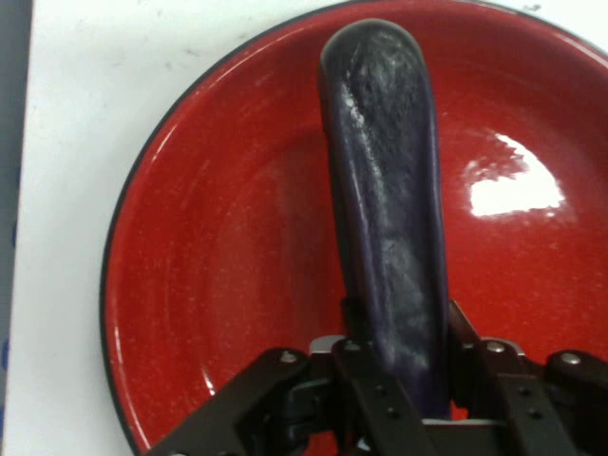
[request] Is pixel (292, 255) nearer to the point the photo was taken from than pixel (392, 174)?
A. Yes
B. No
[reply] B
[request] Is pixel (150, 279) nearer to the point the photo was taken from than pixel (367, 72)?
A. Yes
B. No
[reply] B
[request] Report the point-to-point distance between pixel (367, 72) and pixel (490, 221).
A. 0.064 m
B. 0.119 m
[reply] B
[request] Range to pixel (333, 290)?
A. 0.253 m
B. 0.499 m
C. 0.985 m
D. 0.128 m
[reply] A
[request] Distance of pixel (292, 255) relative to pixel (392, 174)?
A. 0.102 m
B. 0.046 m
C. 0.153 m
D. 0.068 m
[reply] A
